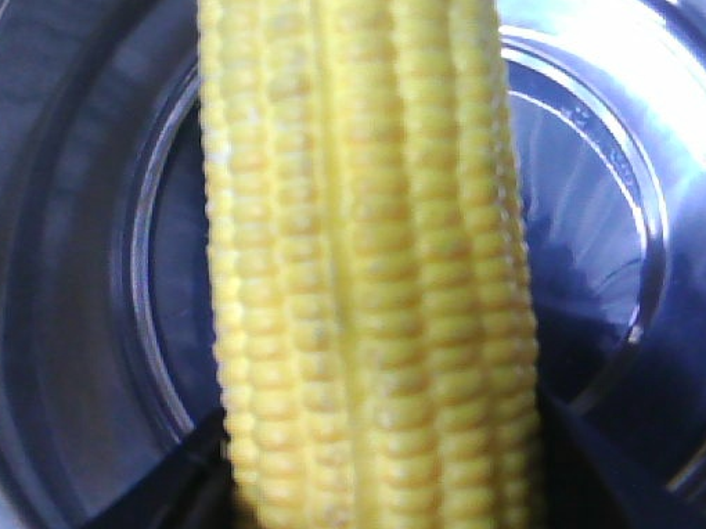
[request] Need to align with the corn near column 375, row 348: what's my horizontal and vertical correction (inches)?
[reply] left by 0.1, then up by 1.2
